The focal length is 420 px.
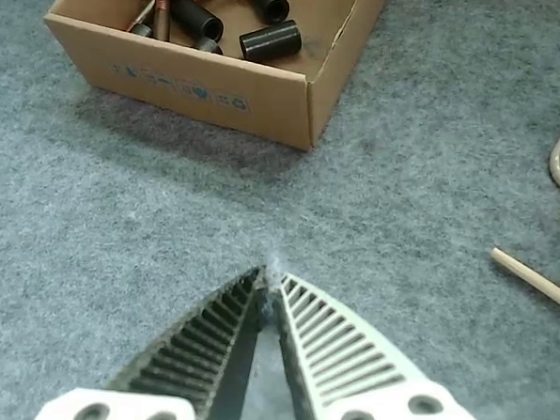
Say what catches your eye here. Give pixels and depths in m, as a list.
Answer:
- desk (406, 202): 0.212 m
- cardboard box (218, 81): 0.210 m

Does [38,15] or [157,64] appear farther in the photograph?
[38,15]

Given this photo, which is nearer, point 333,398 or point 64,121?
point 333,398

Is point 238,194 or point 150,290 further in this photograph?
point 238,194

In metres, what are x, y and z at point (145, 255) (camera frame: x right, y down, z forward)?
(-0.066, 0.022, 0.208)

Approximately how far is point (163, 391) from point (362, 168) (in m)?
0.165

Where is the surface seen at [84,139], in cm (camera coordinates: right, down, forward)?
(-11.3, -4.1, 24.7)

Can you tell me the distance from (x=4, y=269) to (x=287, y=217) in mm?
142

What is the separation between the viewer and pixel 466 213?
0.680 ft

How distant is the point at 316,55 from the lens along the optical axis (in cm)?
26.3

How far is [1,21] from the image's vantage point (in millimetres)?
311

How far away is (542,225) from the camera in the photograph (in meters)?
0.202

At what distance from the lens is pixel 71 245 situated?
0.214 meters

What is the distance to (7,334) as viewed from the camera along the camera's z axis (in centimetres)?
19.4

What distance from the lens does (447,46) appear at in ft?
0.865

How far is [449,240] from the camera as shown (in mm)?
201

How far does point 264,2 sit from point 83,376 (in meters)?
0.231

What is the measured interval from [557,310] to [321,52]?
0.188 m
